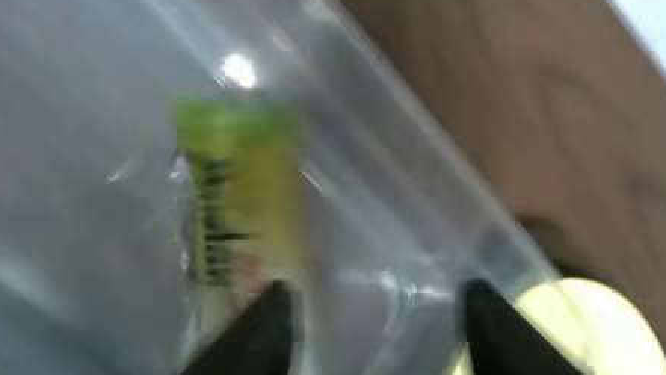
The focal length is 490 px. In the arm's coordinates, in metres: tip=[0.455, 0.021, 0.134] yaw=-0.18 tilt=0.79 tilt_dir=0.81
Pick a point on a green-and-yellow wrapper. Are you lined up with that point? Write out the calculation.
Green-and-yellow wrapper: pixel (237, 198)
Spot straight below the gripper: (222, 259)
Gap right in the picture ≈ 0.006 m
Gap up in the picture ≈ 0.025 m
Picture right, in the arm's axes = (cos(yaw), sin(yaw)) = (cos(-0.18), sin(-0.18)) = (0.984, -0.179)
Picture up, in the arm's axes = (-sin(yaw), cos(yaw)) = (0.179, 0.984)
Move = gap right · picture right + gap up · picture up = 0.006 · (0.984, -0.179) + 0.025 · (0.179, 0.984) = (0.010, 0.024) m
New position = tip + move = (0.455, 0.021) + (0.010, 0.024) = (0.465, 0.045) m
Length of the move = √(0.010² + 0.024²) = 0.026 m
Lined up (within 0.02 m)? 0.026 ≥ 0.02, so no
